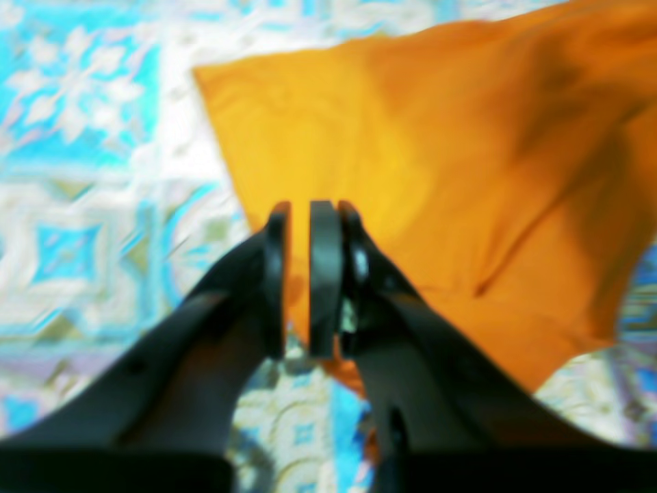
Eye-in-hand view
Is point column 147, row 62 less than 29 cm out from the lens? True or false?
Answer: true
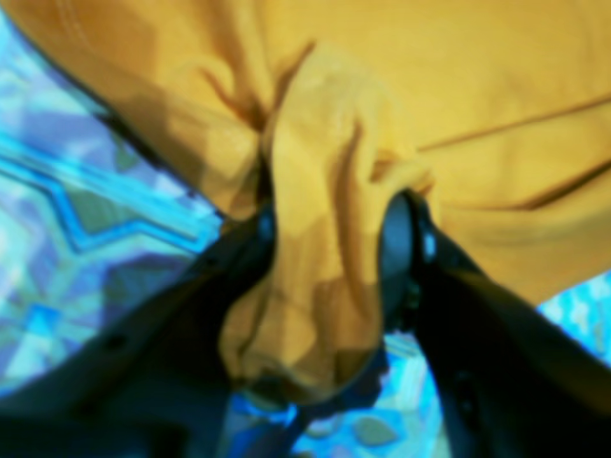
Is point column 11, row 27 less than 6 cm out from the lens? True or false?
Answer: false
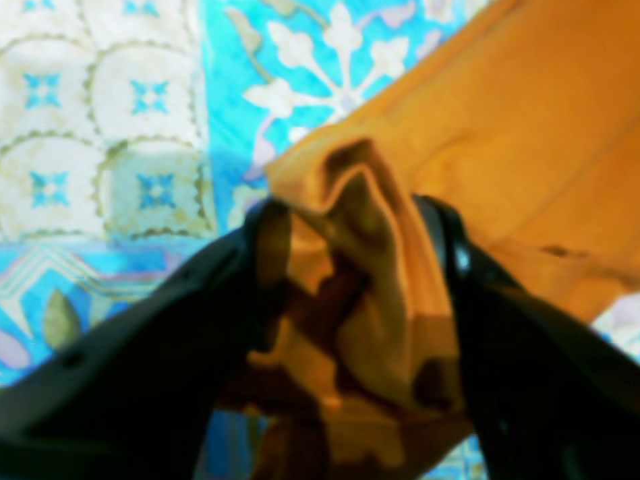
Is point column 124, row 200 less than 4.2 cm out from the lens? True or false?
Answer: false
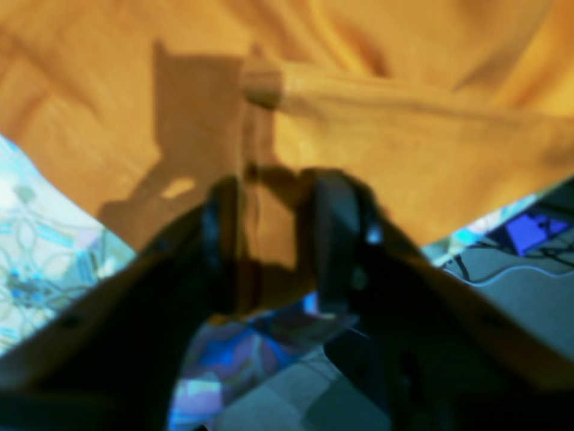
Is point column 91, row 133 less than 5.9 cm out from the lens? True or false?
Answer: false
